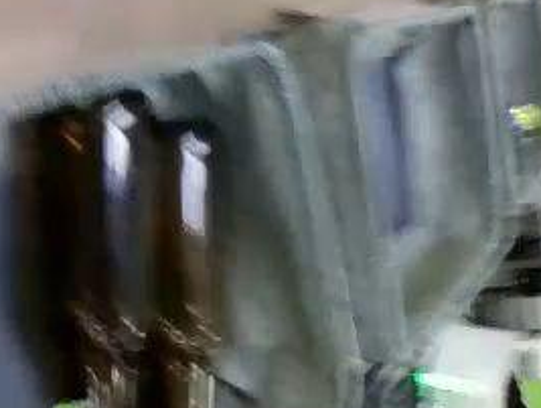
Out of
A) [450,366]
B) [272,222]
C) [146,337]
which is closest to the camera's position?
[146,337]

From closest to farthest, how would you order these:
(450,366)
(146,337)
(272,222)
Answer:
1. (146,337)
2. (272,222)
3. (450,366)

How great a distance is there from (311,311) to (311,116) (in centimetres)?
11.5

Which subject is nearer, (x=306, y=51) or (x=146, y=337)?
(x=146, y=337)

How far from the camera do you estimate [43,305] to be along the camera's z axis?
33.5cm

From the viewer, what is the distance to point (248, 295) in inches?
17.22

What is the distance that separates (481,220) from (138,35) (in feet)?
1.357

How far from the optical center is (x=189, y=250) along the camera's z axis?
0.356m

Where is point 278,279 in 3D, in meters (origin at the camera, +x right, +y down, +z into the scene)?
(0.005, 0.044, 0.431)

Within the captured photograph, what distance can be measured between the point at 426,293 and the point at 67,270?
34.9 cm

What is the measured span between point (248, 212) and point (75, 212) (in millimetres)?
132

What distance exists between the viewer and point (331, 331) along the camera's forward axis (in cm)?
42.1

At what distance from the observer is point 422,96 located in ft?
2.221

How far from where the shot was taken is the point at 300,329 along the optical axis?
433mm

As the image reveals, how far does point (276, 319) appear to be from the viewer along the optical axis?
1.443ft

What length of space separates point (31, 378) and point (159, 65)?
0.517 ft

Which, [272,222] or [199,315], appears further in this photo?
[272,222]

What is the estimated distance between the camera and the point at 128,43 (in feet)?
1.343

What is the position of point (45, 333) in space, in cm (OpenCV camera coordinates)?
(-10.7, 6.2, 33.6)

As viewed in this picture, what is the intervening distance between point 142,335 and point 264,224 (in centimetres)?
11.2

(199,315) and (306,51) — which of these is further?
(306,51)

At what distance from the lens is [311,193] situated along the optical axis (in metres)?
0.402

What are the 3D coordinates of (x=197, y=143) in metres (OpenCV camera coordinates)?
(-0.035, -0.029, 0.353)
